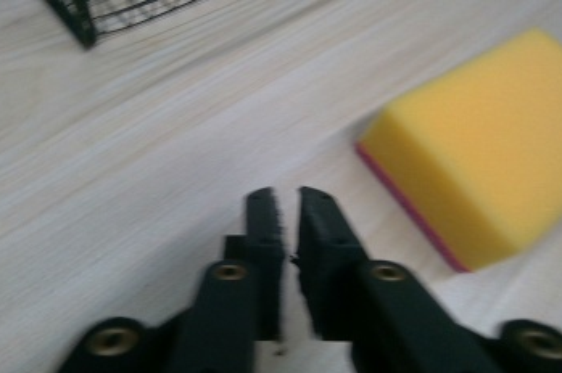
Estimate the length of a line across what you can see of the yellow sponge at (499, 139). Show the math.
Physical size ≈ 6.9 cm
Endpoints: (446, 74), (561, 215)
Size in the image = sqrt((561 - 446)^2 + (215 - 74)^2) = 182 px
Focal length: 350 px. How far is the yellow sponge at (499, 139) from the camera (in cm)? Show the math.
Distance from the camera = focal length * physical size / size in the image = 350 * 6.9 / 182 = 13.3 cm
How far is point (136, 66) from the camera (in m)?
0.163
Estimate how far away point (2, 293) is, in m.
0.116
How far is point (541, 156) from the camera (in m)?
0.135
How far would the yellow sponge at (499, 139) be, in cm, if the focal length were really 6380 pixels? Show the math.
Distance from the camera = focal length * physical size / size in the image = 6380 * 6.9 / 182 = 241.9 cm
